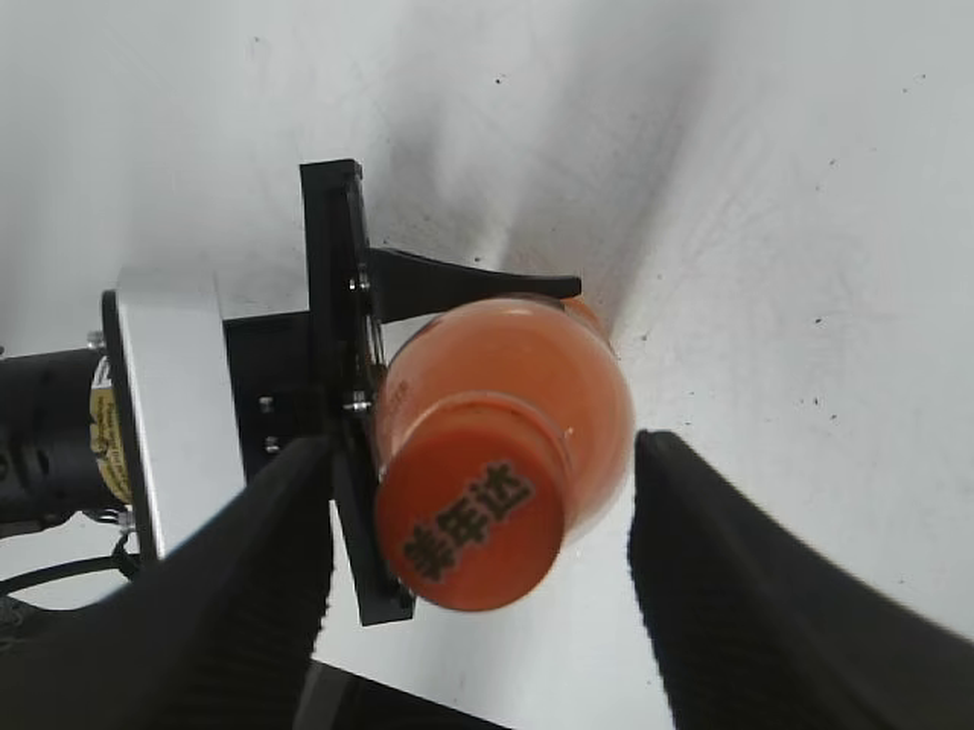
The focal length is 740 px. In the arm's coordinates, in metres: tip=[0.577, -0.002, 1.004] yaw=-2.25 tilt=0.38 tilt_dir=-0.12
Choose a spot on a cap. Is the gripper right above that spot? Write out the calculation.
Cap: pixel (472, 493)
Where the gripper would land: (483, 493)
Error right in the picture ≈ 0.001 m
Error up in the picture ≈ 0.003 m
Picture right, in the arm's axes = (cos(yaw), sin(yaw)) = (cos(-2.25), sin(-2.25)) = (-0.628, -0.778)
Picture up, in the arm's axes = (-sin(yaw), cos(yaw)) = (0.778, -0.628)
Move = error right × picture right + error up × picture up = 0.001 × (-0.628, -0.778) + 0.003 × (0.778, -0.628) = (0.002, -0.003) m
Target = tip + move = (0.577, -0.002) + (0.002, -0.003) = (0.579, -0.005) m
Length of the move = √(0.002² + (-0.003)²) = 0.004 m
Lined up (within 0.02 m)? 0.004 < 0.02, so yes
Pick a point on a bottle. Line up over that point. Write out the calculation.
Bottle: pixel (506, 409)
Where the gripper would land: (483, 493)
Error right in the picture ≈ 0.004 m
Error up in the picture ≈ 0.013 m
Picture right, in the arm's axes = (cos(yaw), sin(yaw)) = (cos(-2.25), sin(-2.25)) = (-0.628, -0.778)
Picture up, in the arm's axes = (-sin(yaw), cos(yaw)) = (0.778, -0.628)
Move = error right × picture right + error up × picture up = 0.004 × (-0.628, -0.778) + 0.013 × (0.778, -0.628) = (0.008, -0.011) m
Target = tip + move = (0.577, -0.002) + (0.008, -0.011) = (0.585, -0.013) m
Length of the move = √(0.008² + (-0.011)²) = 0.014 m
Lined up before the move (within 0.02 m)? 0.014 < 0.02, so yes
